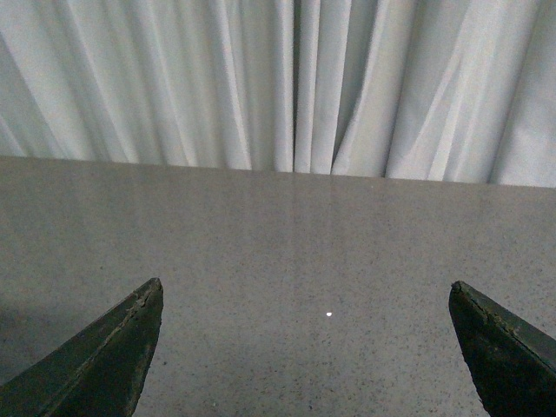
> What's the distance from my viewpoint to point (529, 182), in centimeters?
59.6 centimeters
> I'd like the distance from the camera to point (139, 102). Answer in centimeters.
68.7 centimeters
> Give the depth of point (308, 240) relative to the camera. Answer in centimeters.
50.5 centimeters
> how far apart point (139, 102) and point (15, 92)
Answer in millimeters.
269 millimeters
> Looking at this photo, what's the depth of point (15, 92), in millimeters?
708 millimeters
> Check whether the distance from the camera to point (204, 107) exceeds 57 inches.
No
